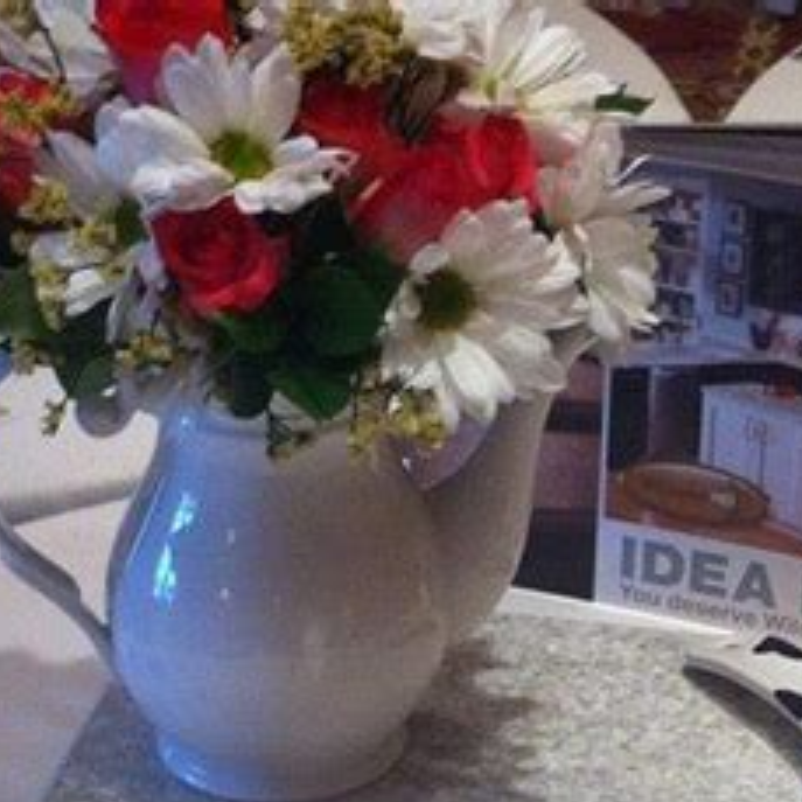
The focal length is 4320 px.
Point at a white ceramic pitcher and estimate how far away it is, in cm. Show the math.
Pixel: (281, 590)
Endpoints: (29, 583), (513, 576)
Span in pixels = sqrt((513 - 29)^2 + (583 - 576)^2) = 484 px
Physical span ≈ 17.4 cm
Depth = focal length * physical span / span in pixels = 4320 * 17.4 / 484 = 155.3 cm
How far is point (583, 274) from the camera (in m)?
1.500
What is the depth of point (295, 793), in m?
1.595
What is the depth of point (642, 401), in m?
1.753
